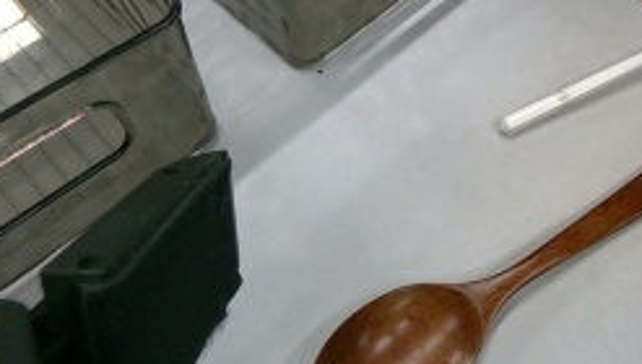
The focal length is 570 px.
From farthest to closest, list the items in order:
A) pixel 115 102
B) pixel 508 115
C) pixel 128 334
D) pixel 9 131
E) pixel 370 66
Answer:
pixel 370 66 → pixel 508 115 → pixel 115 102 → pixel 9 131 → pixel 128 334

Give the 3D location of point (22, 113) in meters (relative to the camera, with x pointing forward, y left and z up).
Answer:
(0.173, 0.083, 0.020)

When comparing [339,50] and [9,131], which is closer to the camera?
[9,131]

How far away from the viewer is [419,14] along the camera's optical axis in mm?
280

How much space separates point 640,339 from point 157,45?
204 mm

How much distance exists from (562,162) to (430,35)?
3.58 inches

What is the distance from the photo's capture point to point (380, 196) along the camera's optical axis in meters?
0.237

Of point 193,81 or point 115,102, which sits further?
point 193,81

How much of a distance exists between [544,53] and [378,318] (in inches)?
6.23

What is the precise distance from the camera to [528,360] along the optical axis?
8.06 inches

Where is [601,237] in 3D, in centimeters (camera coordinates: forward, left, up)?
(21.7, -11.4, -2.3)

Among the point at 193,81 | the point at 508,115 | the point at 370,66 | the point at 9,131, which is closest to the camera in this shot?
the point at 9,131

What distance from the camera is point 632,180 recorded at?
22.7 cm

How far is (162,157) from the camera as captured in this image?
23.6 centimetres

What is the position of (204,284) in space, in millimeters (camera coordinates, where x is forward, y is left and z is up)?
(91, 17, -15)

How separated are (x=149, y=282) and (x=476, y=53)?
0.229m

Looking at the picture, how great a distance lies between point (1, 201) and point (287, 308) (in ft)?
0.397

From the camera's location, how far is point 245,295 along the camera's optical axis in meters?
0.223

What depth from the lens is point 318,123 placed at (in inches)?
10.02

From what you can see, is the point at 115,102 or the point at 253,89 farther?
the point at 253,89

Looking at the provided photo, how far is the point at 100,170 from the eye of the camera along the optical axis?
21.4 centimetres

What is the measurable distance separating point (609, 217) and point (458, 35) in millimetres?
115

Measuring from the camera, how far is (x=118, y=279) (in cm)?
6.9
